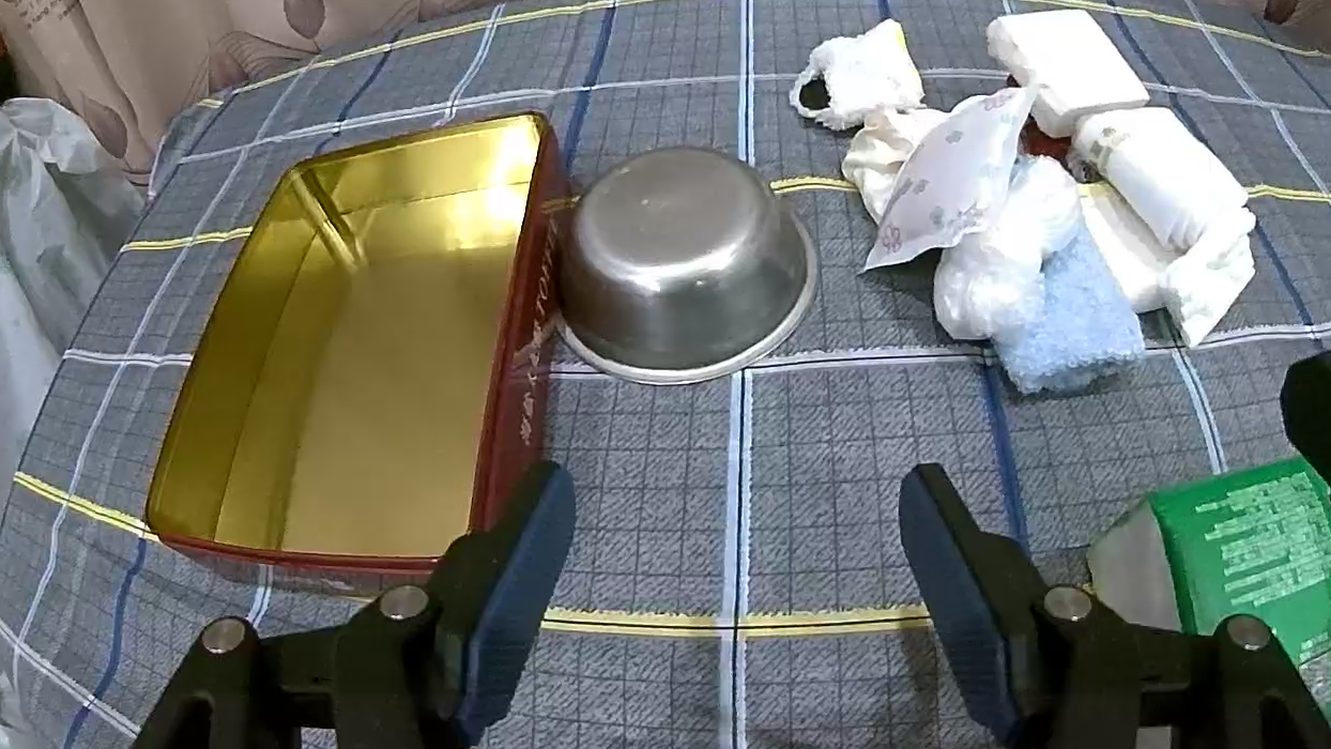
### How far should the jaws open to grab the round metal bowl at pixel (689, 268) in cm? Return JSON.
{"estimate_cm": 11.5}

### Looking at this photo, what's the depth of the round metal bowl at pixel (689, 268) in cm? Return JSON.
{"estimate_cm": 26.3}

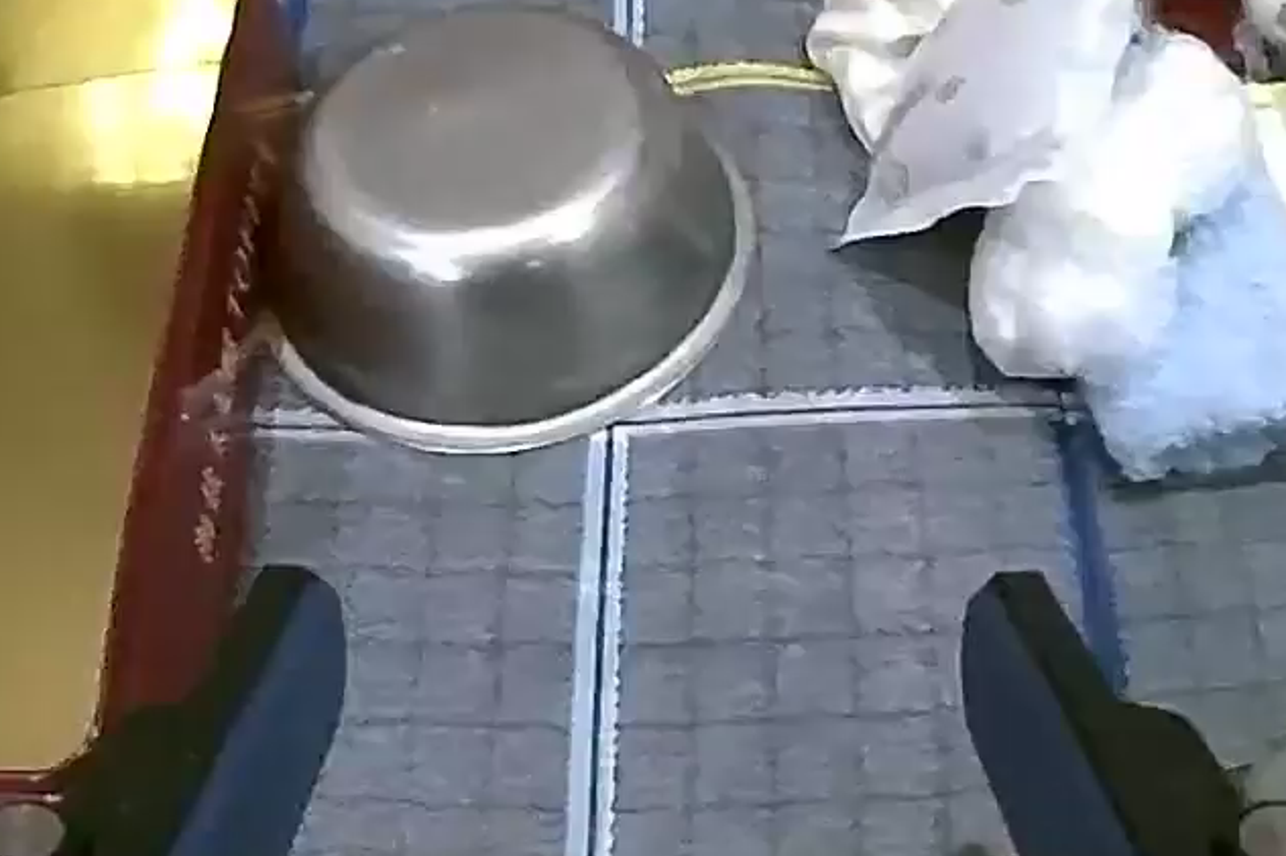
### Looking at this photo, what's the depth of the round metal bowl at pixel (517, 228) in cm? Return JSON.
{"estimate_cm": 26.8}

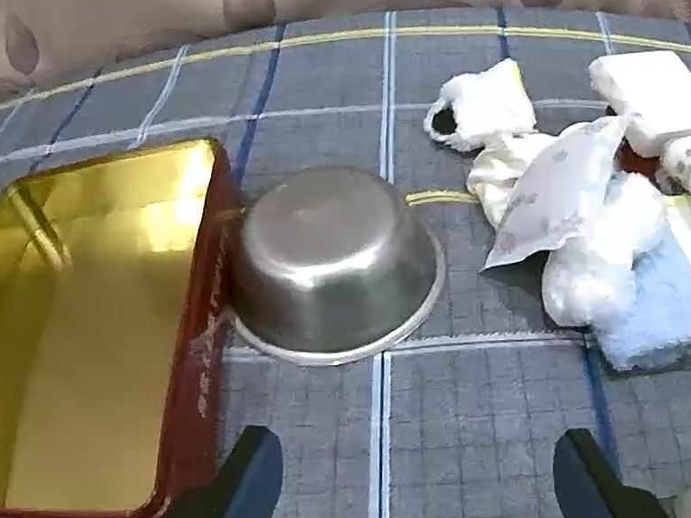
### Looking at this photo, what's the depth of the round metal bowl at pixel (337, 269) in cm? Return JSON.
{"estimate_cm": 26.1}

